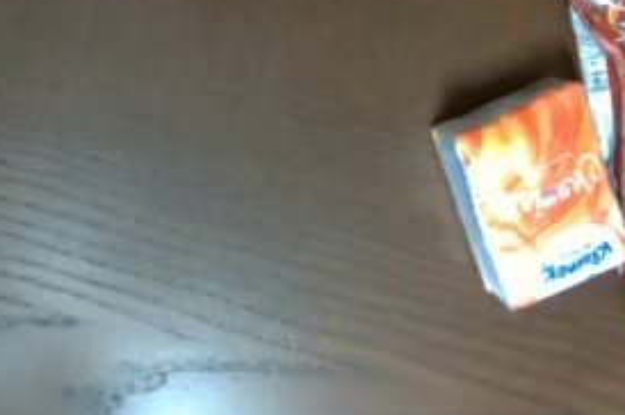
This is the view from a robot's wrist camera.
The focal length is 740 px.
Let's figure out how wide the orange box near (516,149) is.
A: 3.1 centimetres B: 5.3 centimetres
B
